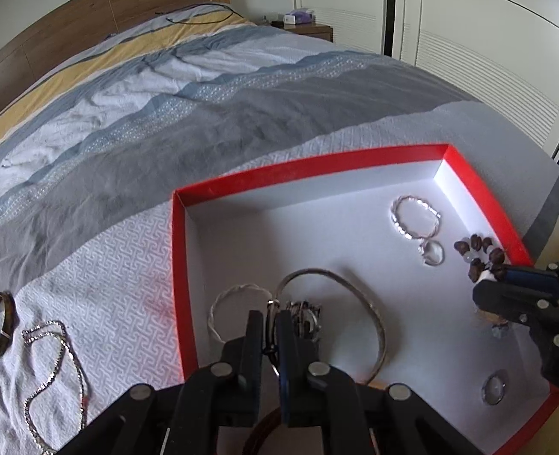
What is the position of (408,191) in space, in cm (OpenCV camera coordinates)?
(10.0, -2.9, 18.6)

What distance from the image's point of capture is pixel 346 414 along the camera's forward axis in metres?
0.05

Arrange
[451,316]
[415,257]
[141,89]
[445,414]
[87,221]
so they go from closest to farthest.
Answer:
[445,414] < [451,316] < [415,257] < [87,221] < [141,89]

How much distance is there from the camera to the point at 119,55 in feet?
2.52

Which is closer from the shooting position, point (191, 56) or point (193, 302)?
point (193, 302)

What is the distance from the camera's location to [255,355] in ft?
0.25

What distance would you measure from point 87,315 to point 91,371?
0.04 m

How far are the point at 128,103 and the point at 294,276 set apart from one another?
1.428ft

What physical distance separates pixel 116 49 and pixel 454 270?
1.31 m

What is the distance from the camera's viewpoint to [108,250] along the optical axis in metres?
0.17

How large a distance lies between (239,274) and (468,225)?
17.3 centimetres

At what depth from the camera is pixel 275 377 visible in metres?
0.12

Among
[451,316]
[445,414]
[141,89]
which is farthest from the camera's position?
[141,89]

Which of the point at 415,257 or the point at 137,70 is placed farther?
the point at 137,70

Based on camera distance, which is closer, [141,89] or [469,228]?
[469,228]

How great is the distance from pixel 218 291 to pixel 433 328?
13.1 centimetres

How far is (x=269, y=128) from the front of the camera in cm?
24.2

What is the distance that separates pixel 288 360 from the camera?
74 mm

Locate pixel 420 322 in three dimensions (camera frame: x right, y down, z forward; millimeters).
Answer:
(84, 54, 132)

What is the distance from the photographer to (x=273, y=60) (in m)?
0.44

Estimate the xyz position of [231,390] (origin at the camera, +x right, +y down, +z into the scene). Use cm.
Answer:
(-1.3, 4.6, 6.3)

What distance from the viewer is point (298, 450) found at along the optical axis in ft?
0.31

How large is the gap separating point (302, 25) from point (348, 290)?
5.417 ft
